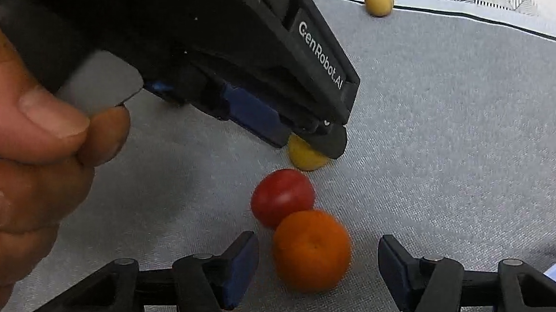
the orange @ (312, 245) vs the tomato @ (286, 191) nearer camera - The orange
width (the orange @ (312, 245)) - 0.03 meters
